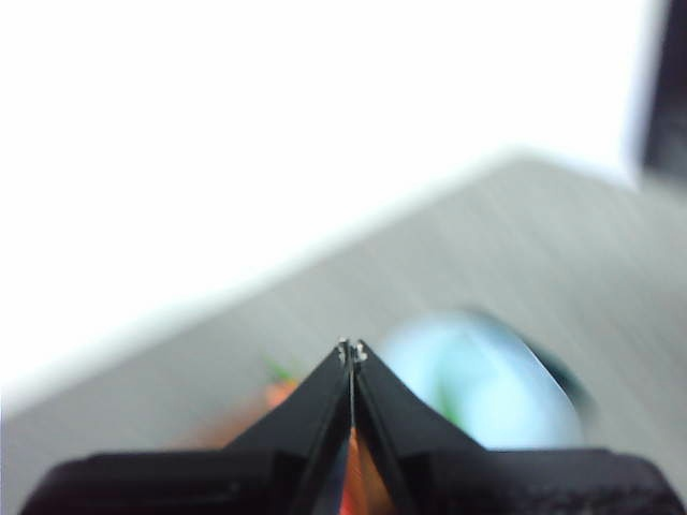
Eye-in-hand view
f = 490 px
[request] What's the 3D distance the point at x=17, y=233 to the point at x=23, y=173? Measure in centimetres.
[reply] About 7.6 cm
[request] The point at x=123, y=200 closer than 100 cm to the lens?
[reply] Yes
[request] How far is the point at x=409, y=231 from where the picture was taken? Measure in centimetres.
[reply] About 87.1 cm
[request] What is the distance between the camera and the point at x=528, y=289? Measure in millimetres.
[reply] About 730 mm
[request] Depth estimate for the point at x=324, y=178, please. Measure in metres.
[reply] About 0.833 m
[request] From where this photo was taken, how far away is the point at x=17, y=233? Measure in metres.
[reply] About 0.582 m
